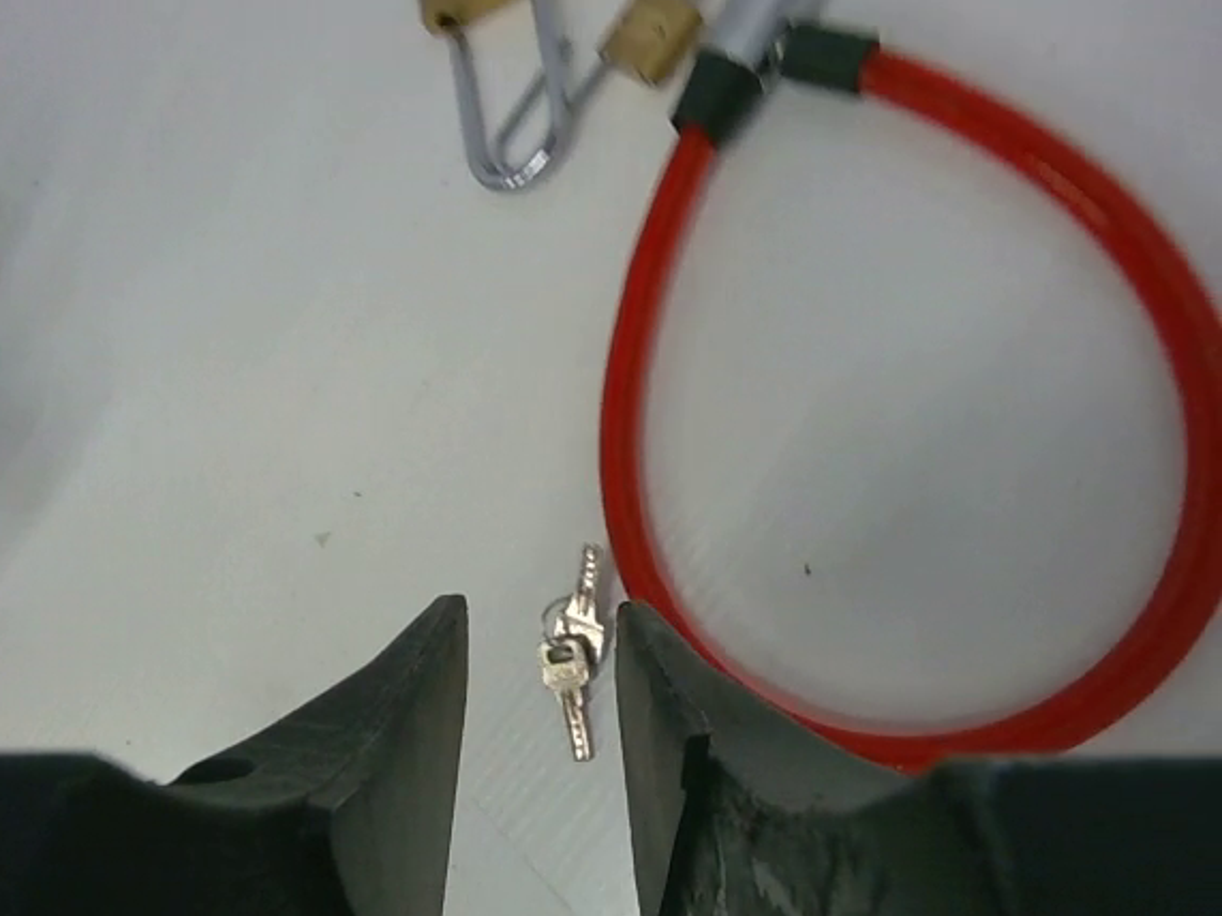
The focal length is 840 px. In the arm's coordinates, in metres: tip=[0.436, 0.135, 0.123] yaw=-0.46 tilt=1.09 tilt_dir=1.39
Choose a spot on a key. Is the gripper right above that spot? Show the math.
Key: pixel (576, 673)
Spot straight below the gripper: (730, 626)
Error right in the image ≈ -0.050 m
Error up in the image ≈ -0.015 m
Image right, in the arm's axes = (cos(yaw), sin(yaw)) = (cos(-0.46), sin(-0.46)) = (0.896, -0.444)
Image up, in the arm's axes = (-sin(yaw), cos(yaw)) = (0.444, 0.896)
Move = error right * image right + error up * image up = -0.050 * (0.896, -0.444) + (-0.015) * (0.444, 0.896) = (-0.051, 0.009) m
New position = tip + move = (0.436, 0.135) + (-0.051, 0.009) = (0.385, 0.144) m
Distance to move = sqrt((-0.051)^2 + 0.009^2) = 0.052 m
Lined up (within 0.02 m)? 0.052 >= 0.02, so no
